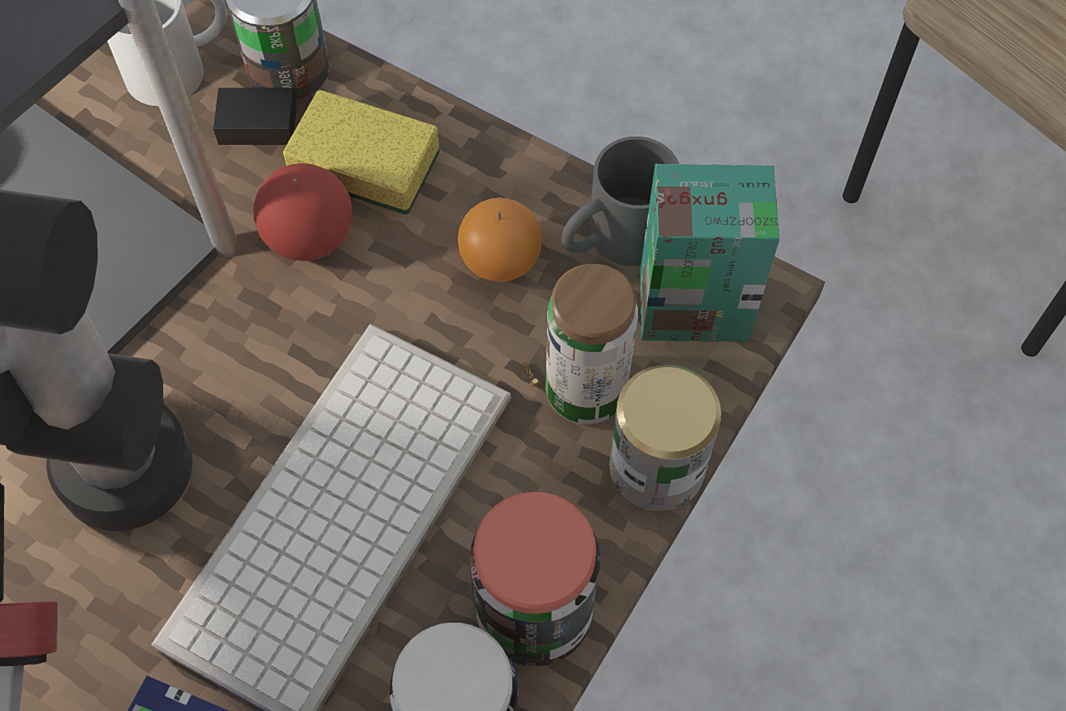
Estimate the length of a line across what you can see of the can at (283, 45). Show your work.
Actual span ≈ 7.2 cm
Edges: (241, 54), (324, 37)
Span in pixels = √((324 - 241)² + (54 - 37)²) = 85 px
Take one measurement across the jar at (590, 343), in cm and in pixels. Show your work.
Actual span ≈ 6.2 cm
Edges: (547, 342), (633, 344)
Span in pixels = √((633 - 547)² + (344 - 342)²) = 86 px
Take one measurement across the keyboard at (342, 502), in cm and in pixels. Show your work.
Actual span ≈ 30.0 cm
Edges: (227, 690), (433, 355)
Span in pixels = √((433 - 227)² + (690 - 355)²) = 393 px
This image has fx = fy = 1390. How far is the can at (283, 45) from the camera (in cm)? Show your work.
Distance from the camera = focal length × actual span / span in pixels = 1390 × 7.2 / 85 = 117.7 cm
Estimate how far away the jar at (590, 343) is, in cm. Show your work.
Distance from the camera = focal length × actual span / span in pixels = 1390 × 6.2 / 86 = 100.2 cm
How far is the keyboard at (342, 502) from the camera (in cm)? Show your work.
Distance from the camera = focal length × actual span / span in pixels = 1390 × 30.0 / 393 = 106.1 cm
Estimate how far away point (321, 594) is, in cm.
101.5
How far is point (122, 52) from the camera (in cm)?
117.7
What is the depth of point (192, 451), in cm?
108.5
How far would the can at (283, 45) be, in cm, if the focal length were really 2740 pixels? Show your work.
Distance from the camera = focal length × actual span / span in pixels = 2740 × 7.2 / 85 = 232.1 cm
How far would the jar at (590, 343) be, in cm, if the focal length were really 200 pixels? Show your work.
Distance from the camera = focal length × actual span / span in pixels = 200 × 6.2 / 86 = 14.4 cm
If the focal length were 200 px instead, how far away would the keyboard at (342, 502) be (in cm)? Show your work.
Distance from the camera = focal length × actual span / span in pixels = 200 × 30.0 / 393 = 15.3 cm
